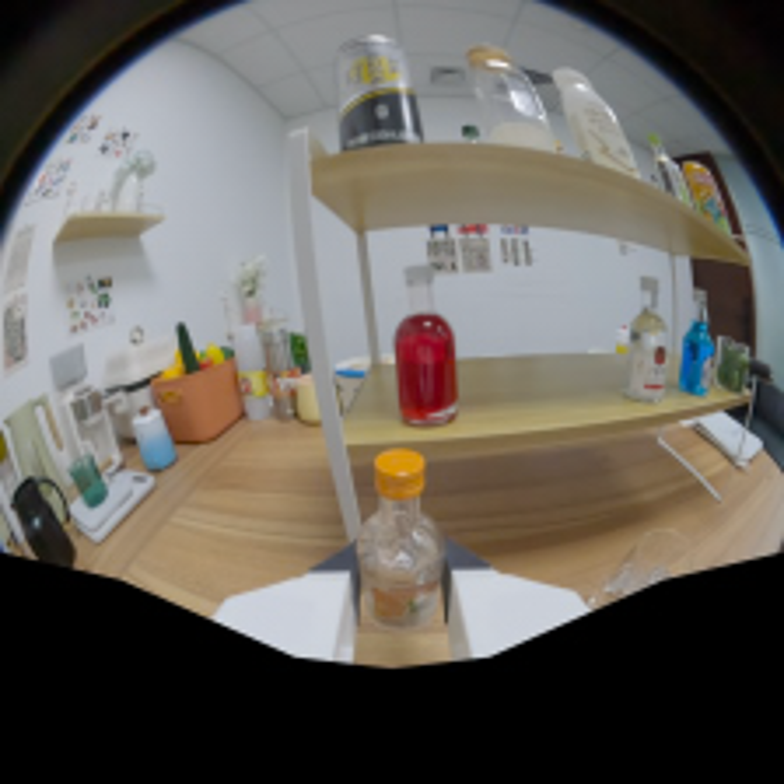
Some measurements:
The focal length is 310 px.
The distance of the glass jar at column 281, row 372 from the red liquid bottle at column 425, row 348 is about 507mm.
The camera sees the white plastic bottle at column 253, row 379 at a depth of 628mm.
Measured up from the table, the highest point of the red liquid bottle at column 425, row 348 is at 251mm.
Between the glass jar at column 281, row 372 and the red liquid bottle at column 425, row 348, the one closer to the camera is the red liquid bottle.
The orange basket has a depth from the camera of 523mm.
